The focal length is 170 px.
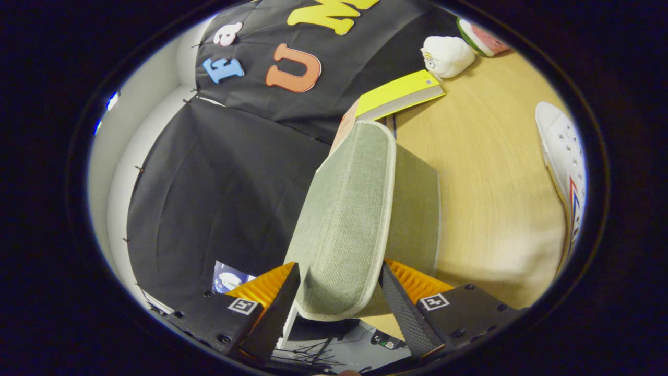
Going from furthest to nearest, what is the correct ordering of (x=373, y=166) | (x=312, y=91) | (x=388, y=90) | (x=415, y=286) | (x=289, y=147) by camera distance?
1. (x=289, y=147)
2. (x=312, y=91)
3. (x=388, y=90)
4. (x=373, y=166)
5. (x=415, y=286)

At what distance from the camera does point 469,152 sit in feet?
0.70

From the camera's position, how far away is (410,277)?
10.2cm

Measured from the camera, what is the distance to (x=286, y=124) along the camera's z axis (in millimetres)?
1065

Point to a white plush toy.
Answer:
[446,55]

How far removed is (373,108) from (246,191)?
0.88m

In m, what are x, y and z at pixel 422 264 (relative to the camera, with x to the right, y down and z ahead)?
(0.104, 0.104, 0.172)

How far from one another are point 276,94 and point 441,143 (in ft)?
3.26

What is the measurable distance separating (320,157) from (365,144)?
3.153ft

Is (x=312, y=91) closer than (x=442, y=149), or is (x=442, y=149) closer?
(x=442, y=149)

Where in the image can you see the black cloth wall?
[219,183]

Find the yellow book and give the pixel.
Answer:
[399,94]

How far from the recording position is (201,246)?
741 mm

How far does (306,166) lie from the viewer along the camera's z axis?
1052 millimetres

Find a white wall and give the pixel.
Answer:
(112,172)

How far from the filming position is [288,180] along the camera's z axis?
1.01 metres

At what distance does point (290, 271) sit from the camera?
4.75 inches

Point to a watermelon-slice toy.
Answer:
(482, 39)

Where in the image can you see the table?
[485, 172]

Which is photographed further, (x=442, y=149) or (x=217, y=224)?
(x=217, y=224)

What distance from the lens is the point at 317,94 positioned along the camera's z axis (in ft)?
2.54

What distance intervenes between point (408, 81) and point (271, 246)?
1.14 m

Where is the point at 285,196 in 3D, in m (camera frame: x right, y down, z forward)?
(-0.327, 0.033, 0.995)
